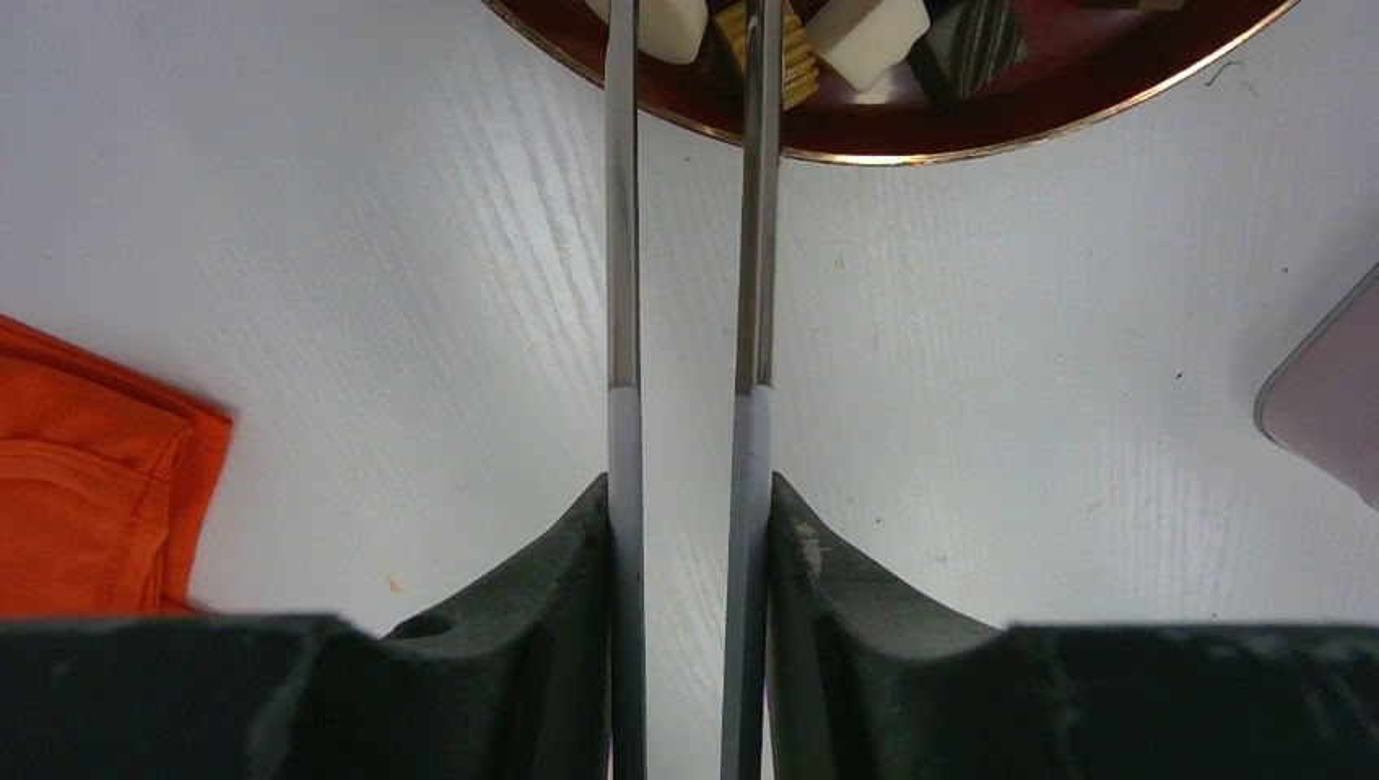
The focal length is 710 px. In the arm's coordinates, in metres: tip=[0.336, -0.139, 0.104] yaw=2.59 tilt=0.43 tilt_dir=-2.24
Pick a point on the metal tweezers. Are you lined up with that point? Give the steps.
Metal tweezers: pixel (743, 645)
Going straight down, the gripper lands at: (677, 325)
Error right in the image ~ 0.006 m
Error up in the image ~ -0.001 m
Image right, in the arm's axes = (cos(yaw), sin(yaw)) = (cos(2.59), sin(2.59)) = (-0.852, 0.524)
Image up, in the arm's axes = (-sin(yaw), cos(yaw)) = (-0.524, -0.852)
Move = error right * image right + error up * image up = 0.006 * (-0.852, 0.524) + (-0.001) * (-0.524, -0.852) = (-0.005, 0.004) m
Goal = tip + move = (0.336, -0.139) + (-0.005, 0.004) = (0.331, -0.135) m
Length of the move = sqrt((-0.005)**2 + 0.004**2) = 0.006 m
Lined up (within 0.02 m)? 0.006 < 0.02, so yes
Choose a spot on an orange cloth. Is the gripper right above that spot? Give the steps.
Orange cloth: pixel (113, 442)
Going straight down, the gripper lands at: (677, 325)
Error right in the image ~ -0.175 m
Error up in the image ~ -0.023 m
Image right, in the arm's axes = (cos(yaw), sin(yaw)) = (cos(2.59), sin(2.59)) = (-0.852, 0.524)
Image up, in the arm's axes = (-sin(yaw), cos(yaw)) = (-0.524, -0.852)
Move = error right * image right + error up * image up = -0.175 * (-0.852, 0.524) + (-0.023) * (-0.524, -0.852) = (0.161, -0.072) m
Goal = tip + move = (0.336, -0.139) + (0.161, -0.072) = (0.497, -0.211) m
Length of the move = sqrt(0.161**2 + (-0.072)**2) = 0.176 m
Lined up (within 0.02 m)? 0.176 >= 0.02, so no
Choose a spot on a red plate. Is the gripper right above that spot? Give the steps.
Red plate: pixel (1108, 57)
Going straight down, the gripper lands at: (677, 325)
Error right in the image ~ 0.121 m
Error up in the image ~ 0.080 m
Image right, in the arm's axes = (cos(yaw), sin(yaw)) = (cos(2.59), sin(2.59)) = (-0.852, 0.524)
Image up, in the arm's axes = (-sin(yaw), cos(yaw)) = (-0.524, -0.852)
Move = error right * image right + error up * image up = 0.121 * (-0.852, 0.524) + 0.080 * (-0.524, -0.852) = (-0.145, -0.005) m
Goal = tip + move = (0.336, -0.139) + (-0.145, -0.005) = (0.191, -0.144) m
Length of the move = sqrt((-0.145)**2 + (-0.005)**2) = 0.145 m
Lined up (within 0.02 m)? 0.145 >= 0.02, so no
